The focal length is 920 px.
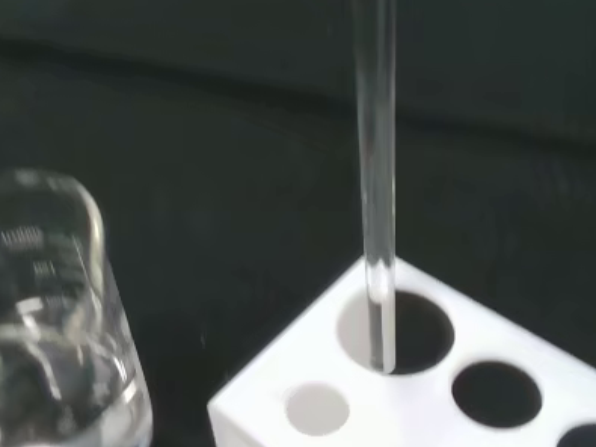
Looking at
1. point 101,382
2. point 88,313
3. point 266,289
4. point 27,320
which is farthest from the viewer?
point 266,289

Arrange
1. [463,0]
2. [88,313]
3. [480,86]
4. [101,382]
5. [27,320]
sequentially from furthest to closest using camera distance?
1. [463,0]
2. [480,86]
3. [27,320]
4. [101,382]
5. [88,313]

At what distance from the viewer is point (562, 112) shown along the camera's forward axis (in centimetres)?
44.4

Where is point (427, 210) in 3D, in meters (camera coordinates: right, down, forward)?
(0.056, -0.006, 0.404)

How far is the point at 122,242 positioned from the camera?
401 mm

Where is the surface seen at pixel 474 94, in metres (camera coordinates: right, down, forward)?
(0.086, -0.063, 0.457)

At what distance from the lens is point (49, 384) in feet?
0.90

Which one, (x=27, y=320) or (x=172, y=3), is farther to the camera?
(x=172, y=3)

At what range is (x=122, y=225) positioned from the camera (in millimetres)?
408

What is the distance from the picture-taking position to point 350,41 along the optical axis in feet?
1.62

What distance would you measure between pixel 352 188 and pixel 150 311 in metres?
0.11

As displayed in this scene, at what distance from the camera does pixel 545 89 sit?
45.6cm

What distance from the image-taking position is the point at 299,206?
410 mm

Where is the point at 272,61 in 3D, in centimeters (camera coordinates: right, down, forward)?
(-1.4, -8.7, 48.8)

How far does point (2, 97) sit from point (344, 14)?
0.19 m

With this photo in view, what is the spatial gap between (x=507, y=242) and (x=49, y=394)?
0.20 meters

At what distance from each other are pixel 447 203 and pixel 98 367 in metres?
0.18

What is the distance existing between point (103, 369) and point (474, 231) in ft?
0.59

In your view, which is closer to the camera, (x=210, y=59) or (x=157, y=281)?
(x=157, y=281)

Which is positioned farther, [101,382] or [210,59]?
[210,59]

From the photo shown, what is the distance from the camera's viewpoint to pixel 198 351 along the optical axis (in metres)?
0.36

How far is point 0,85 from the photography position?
0.49 meters
